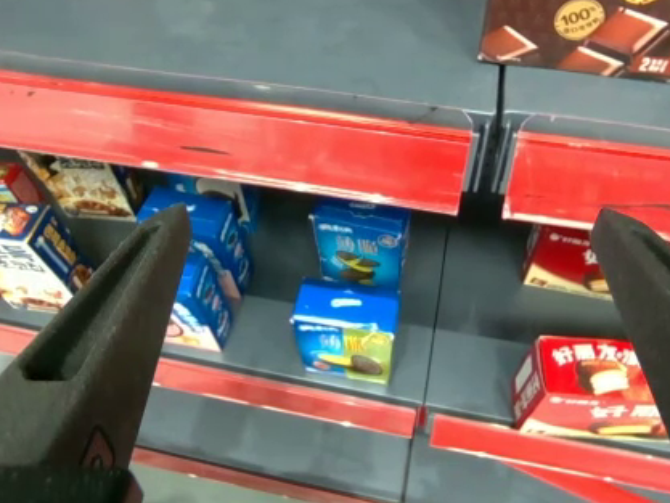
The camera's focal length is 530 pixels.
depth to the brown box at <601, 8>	20 centimetres
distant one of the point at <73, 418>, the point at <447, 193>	the point at <447, 193>
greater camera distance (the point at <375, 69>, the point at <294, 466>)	the point at <294, 466>
